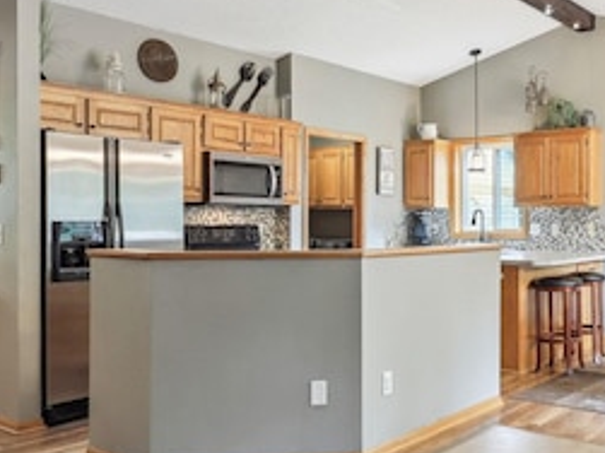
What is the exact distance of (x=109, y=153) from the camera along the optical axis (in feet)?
16.7

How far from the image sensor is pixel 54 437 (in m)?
4.52

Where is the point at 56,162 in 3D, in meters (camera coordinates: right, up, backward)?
(-1.38, 0.38, -4.81)

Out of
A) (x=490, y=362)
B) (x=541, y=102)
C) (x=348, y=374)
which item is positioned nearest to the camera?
(x=348, y=374)

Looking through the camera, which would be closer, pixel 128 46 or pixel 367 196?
pixel 128 46

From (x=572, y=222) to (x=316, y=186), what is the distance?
2.64 m

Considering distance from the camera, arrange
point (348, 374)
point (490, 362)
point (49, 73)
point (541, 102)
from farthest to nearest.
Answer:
point (541, 102) > point (49, 73) > point (490, 362) > point (348, 374)

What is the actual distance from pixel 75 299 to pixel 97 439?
1117 mm

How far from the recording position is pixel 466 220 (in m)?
7.89

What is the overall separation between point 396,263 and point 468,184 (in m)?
4.29

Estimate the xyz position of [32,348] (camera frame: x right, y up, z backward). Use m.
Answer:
(-1.47, -0.68, -4.72)

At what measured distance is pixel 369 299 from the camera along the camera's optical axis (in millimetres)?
3706

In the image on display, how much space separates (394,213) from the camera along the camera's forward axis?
7.95m

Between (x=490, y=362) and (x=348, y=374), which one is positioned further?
(x=490, y=362)

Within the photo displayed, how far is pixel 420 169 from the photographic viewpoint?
26.0 ft

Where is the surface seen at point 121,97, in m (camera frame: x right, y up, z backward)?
(-1.17, 0.88, -5.49)

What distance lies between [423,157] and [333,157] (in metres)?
0.94

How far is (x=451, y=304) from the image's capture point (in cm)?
422

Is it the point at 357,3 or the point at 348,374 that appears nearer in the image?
the point at 348,374

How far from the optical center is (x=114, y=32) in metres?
5.95

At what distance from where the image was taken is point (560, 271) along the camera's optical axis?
19.3 feet

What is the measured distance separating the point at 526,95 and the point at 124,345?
4932mm

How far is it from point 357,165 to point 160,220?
8.97 feet
